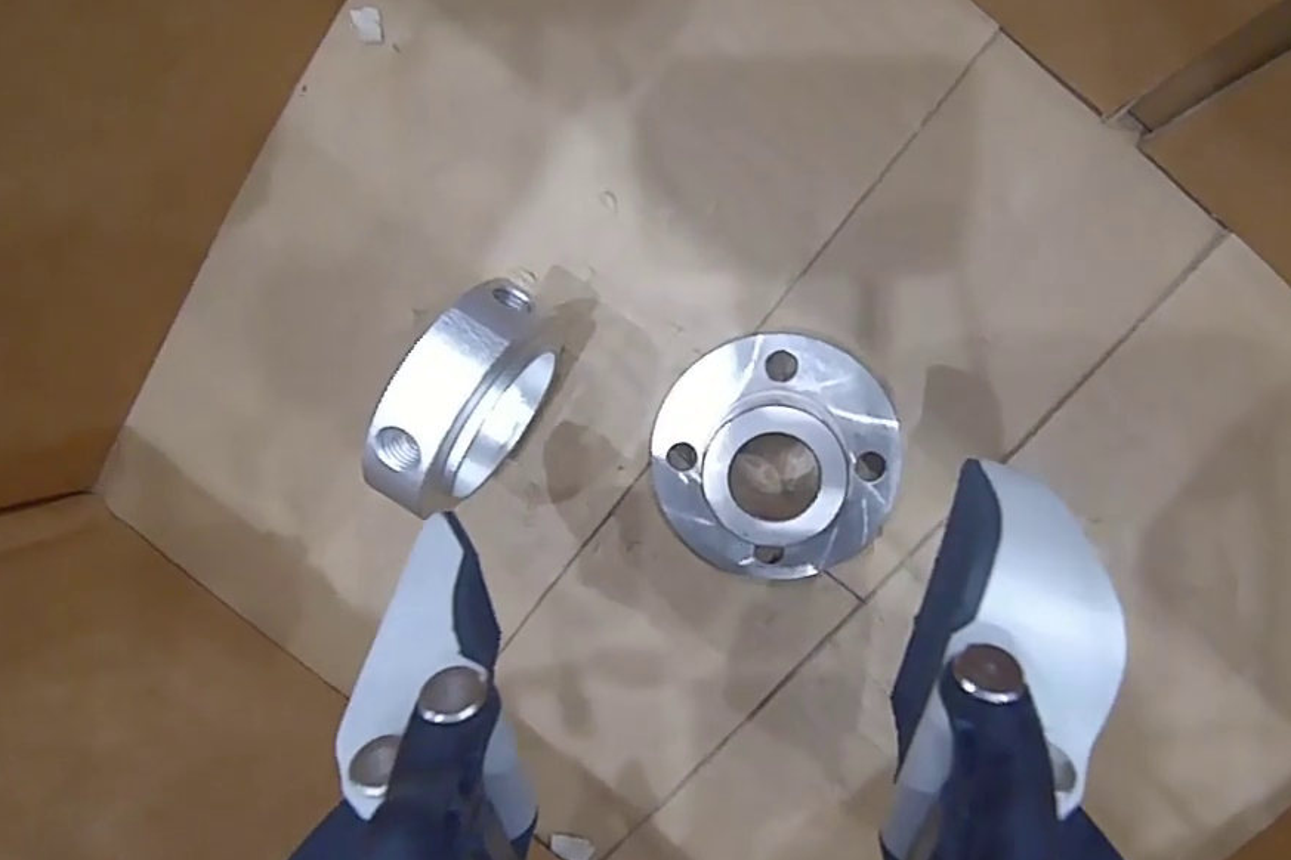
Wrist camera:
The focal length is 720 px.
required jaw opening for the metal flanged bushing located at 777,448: 6 cm
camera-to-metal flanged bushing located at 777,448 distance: 17 cm
